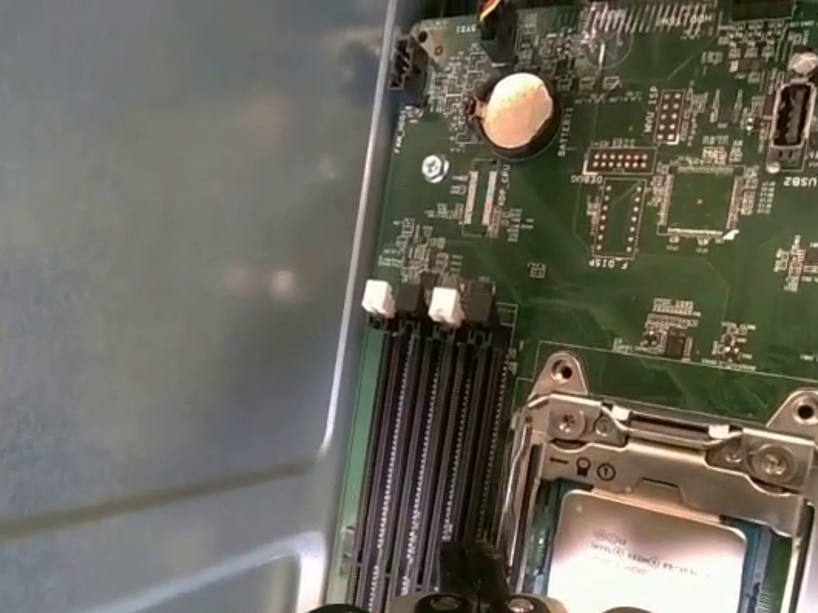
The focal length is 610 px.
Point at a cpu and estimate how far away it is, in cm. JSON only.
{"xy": [653, 559], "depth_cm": 14.1}
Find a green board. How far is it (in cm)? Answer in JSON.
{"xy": [699, 230], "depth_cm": 14.4}
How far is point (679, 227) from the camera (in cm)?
14.6
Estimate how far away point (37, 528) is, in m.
0.107
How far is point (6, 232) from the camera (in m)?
0.095
